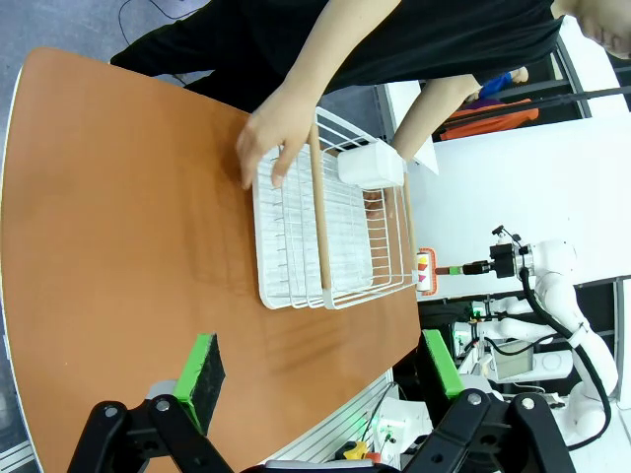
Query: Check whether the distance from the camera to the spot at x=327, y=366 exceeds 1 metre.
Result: No.
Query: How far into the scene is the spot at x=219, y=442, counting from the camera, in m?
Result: Its depth is about 0.439 metres.
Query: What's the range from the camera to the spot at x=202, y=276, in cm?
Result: It's 47.7 centimetres away.
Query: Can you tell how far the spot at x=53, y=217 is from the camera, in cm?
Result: It's 30.9 centimetres away.
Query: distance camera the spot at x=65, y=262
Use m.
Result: It's roughly 0.315 metres from the lens.
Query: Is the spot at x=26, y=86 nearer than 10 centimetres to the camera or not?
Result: No.
